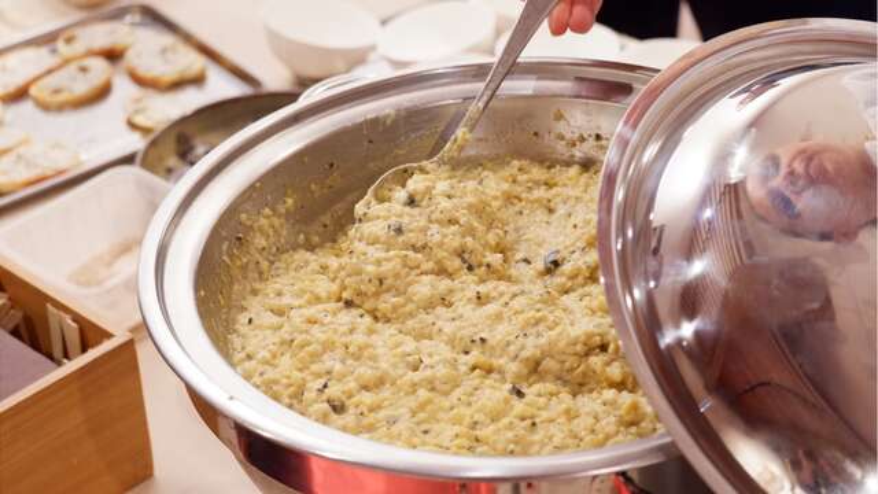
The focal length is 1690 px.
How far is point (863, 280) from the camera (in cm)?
95.6
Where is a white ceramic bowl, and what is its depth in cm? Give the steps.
Location: (571, 44)
Endpoints: (495, 44), (620, 44)
Apparent size = 620 - 495 = 125 px
Real size ~ 11.5 cm
Distance = focal length * real size / apparent size = 1690 * 11.5 / 125 = 155.5 cm
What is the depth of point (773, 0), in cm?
174.4
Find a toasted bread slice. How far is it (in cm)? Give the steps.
Location: (73, 84)
Endpoints: (33, 99), (111, 69)
Apparent size = sqrt((111 - 33)**2 + (99 - 69)**2) = 84 px
Real size ~ 8.1 cm
Distance = focal length * real size / apparent size = 1690 * 8.1 / 84 = 163.0 cm
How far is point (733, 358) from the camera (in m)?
0.972
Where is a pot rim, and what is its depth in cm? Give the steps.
Location: (316, 430)
Endpoints: (159, 207), (653, 463)
Apparent size = sqrt((653 - 159)**2 + (463 - 207)**2) = 556 px
Real size ~ 32.3 cm
Distance = focal length * real size / apparent size = 1690 * 32.3 / 556 = 98.2 cm
